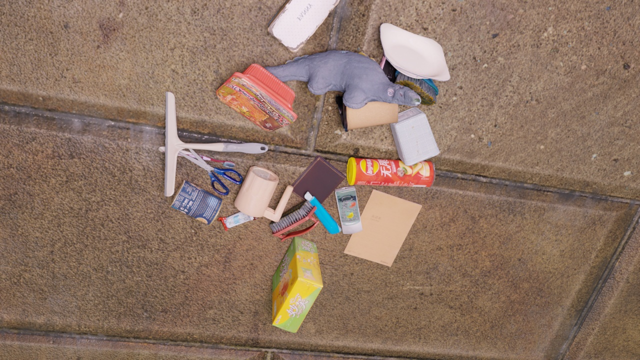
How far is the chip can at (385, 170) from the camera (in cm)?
117.5
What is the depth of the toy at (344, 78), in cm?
102.1
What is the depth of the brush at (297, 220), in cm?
119.9
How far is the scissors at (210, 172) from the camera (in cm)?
113.8
